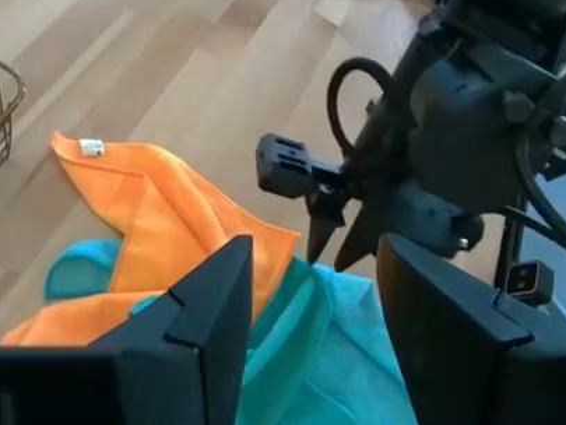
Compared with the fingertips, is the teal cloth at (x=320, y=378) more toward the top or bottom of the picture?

bottom

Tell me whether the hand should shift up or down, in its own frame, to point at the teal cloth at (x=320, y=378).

down

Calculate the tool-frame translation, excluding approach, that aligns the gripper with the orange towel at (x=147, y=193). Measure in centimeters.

left by 13.1 / down by 10.5

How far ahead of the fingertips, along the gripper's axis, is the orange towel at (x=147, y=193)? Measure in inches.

12.2

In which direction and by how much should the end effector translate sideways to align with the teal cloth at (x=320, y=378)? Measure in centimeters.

right by 3.7

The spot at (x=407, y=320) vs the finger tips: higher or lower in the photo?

lower

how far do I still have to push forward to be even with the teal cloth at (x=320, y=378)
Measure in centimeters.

24.5

